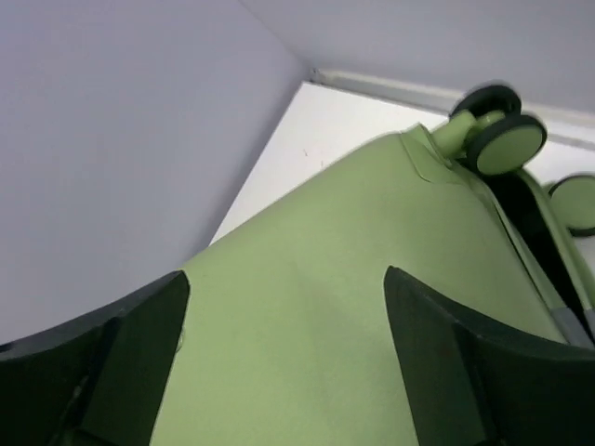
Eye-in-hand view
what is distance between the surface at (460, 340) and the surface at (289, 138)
26.9 in
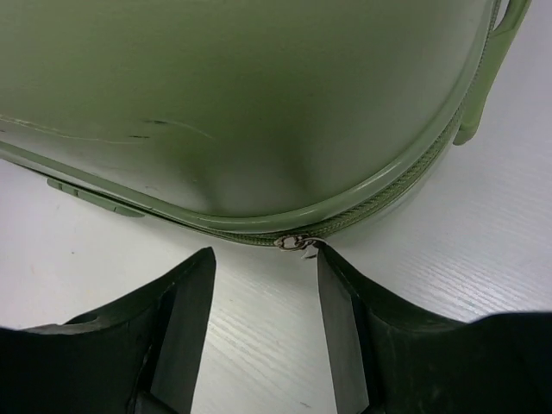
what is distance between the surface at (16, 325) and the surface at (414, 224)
14.9 in
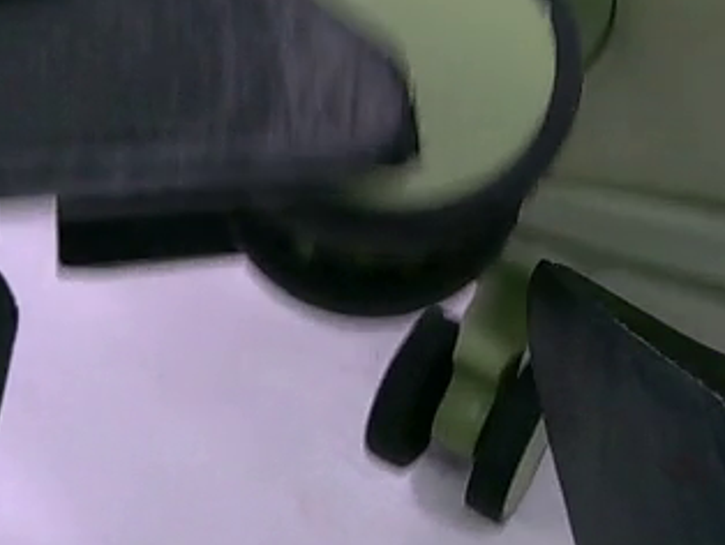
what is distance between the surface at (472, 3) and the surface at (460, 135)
0.7 in
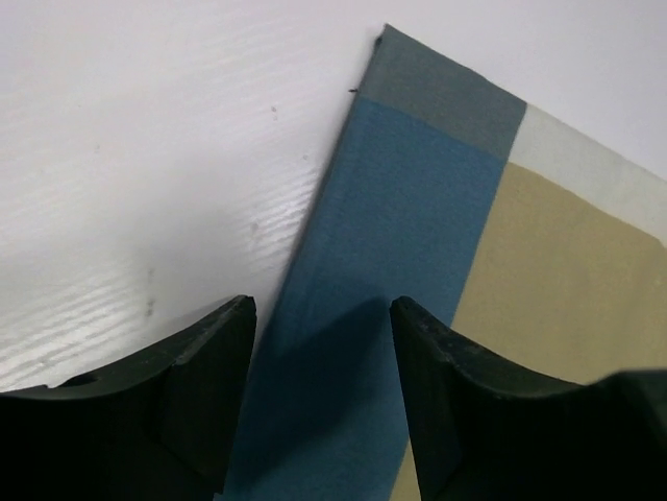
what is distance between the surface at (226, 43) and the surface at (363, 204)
3.1 in
